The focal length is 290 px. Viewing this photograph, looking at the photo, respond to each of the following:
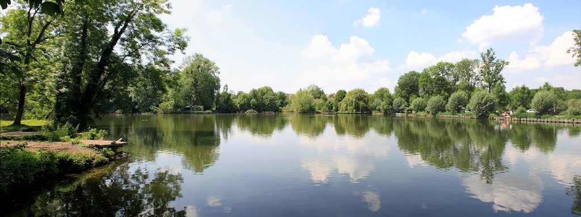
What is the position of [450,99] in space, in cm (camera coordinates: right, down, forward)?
(3508, -205, 6338)

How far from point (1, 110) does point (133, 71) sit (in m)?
14.5

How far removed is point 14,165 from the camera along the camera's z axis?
8.69 metres

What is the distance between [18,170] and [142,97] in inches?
2530

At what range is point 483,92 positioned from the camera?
55.2 m

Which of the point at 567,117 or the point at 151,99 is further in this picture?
the point at 151,99

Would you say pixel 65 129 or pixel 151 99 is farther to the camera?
pixel 151 99

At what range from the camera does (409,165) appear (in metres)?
13.9

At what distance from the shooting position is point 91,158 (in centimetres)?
1254

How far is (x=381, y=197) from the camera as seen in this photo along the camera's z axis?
30.3 feet

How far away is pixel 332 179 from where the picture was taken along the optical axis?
11469 millimetres

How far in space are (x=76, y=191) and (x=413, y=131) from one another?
2913cm

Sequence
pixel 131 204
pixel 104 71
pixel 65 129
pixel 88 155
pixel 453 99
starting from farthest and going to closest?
pixel 453 99
pixel 104 71
pixel 65 129
pixel 88 155
pixel 131 204

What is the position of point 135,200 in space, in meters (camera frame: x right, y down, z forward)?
(-4.63, 2.74, 8.65)

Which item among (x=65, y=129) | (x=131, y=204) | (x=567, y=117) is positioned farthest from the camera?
(x=567, y=117)

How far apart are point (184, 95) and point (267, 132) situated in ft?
168

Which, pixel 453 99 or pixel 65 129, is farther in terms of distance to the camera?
pixel 453 99

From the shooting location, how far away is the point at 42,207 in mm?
7949

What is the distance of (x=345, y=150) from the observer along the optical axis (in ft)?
59.0

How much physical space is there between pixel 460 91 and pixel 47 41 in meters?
71.3

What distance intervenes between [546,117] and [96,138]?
5991cm

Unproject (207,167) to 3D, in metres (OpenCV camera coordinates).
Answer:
(-3.83, 2.71, 13.34)

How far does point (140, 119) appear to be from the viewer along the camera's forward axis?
48094 mm
